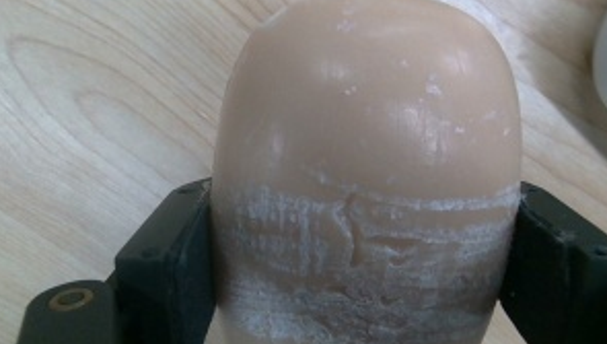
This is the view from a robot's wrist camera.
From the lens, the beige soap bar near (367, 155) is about 2.3 in away.
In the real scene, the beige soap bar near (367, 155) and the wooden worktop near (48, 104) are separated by 4.6 in, point to point.
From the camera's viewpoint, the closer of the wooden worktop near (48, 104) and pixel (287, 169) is pixel (287, 169).
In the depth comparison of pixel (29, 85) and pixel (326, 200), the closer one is pixel (326, 200).
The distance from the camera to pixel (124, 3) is 5.0 in.
